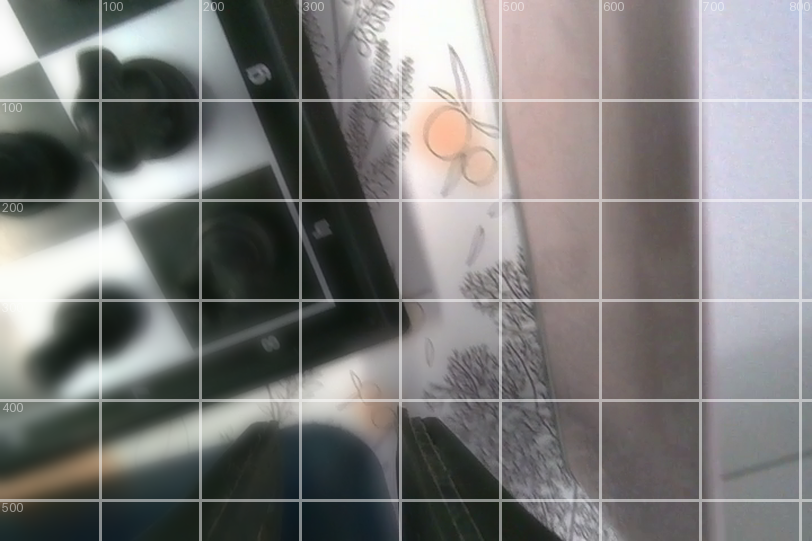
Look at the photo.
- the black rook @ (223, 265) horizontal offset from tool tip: Left by 27 millimeters.
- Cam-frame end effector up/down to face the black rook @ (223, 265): Up.
